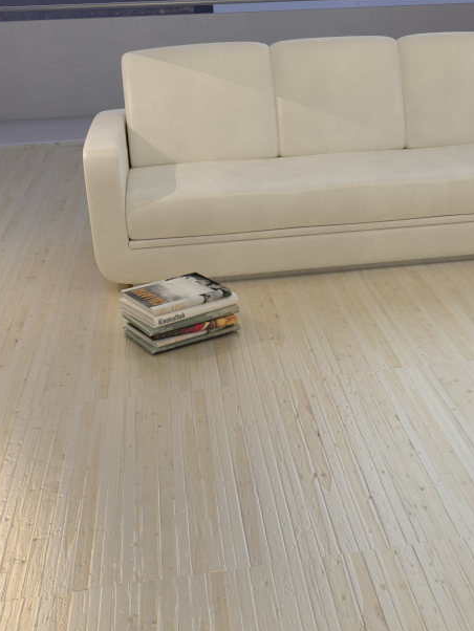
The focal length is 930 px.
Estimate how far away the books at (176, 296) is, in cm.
315.5
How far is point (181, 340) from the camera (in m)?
3.186
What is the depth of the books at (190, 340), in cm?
320.5
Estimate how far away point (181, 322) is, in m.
3.167
